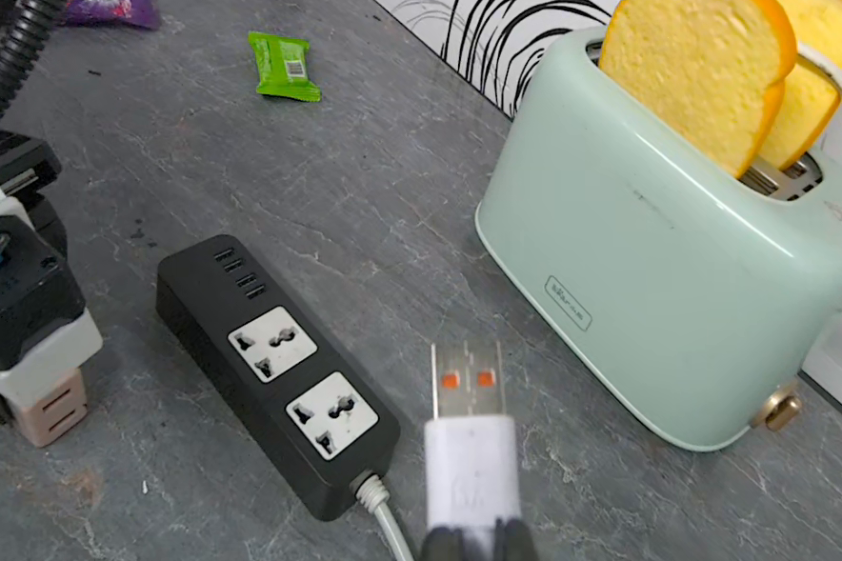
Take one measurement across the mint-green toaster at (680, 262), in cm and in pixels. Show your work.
Real size ≈ 21.2 cm
Edges: (498, 162), (818, 337)
Size in pixels = √((818 − 498)² + (337 − 162)²) = 365 px
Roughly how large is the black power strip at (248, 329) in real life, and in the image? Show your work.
Real size ≈ 15.8 cm
Edges: (184, 250), (366, 477)
Size in pixels = √((366 − 184)² + (477 − 250)²) = 291 px
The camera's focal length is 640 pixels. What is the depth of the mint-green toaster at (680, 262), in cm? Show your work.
Depth = focal length × real size / size in pixels = 640 × 21.2 / 365 = 37.2 cm
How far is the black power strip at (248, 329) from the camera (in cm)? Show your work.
Depth = focal length × real size / size in pixels = 640 × 15.8 / 291 = 34.7 cm
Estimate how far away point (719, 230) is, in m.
0.33
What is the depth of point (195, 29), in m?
0.58
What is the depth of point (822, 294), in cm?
31.5
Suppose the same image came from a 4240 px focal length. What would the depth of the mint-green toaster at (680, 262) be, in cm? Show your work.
Depth = focal length × real size / size in pixels = 4240 × 21.2 / 365 = 246.3 cm
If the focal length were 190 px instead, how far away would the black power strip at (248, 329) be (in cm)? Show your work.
Depth = focal length × real size / size in pixels = 190 × 15.8 / 291 = 10.3 cm
